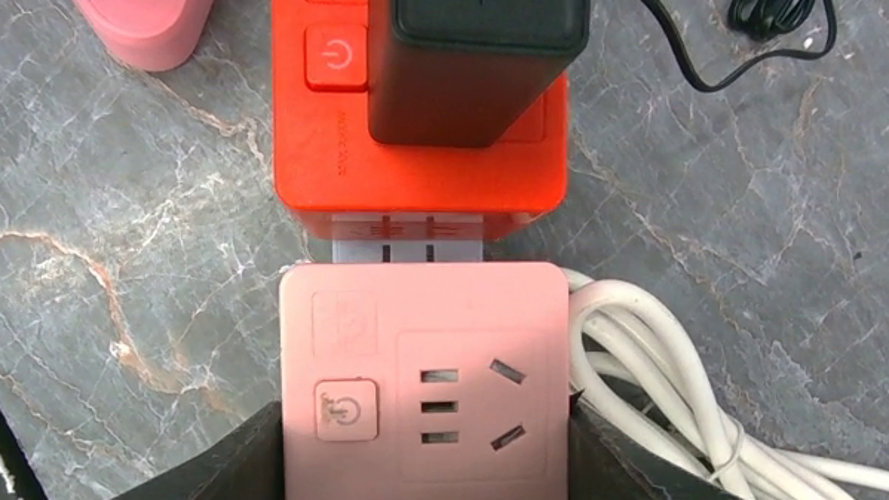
Q: Figure out the distance from the fingertips to the black adapter. Use millimeters.
A: 88
Q: Determine how far the end effector tips are from the pink square plastic socket block at 422,343. Use millimeters.
A: 26
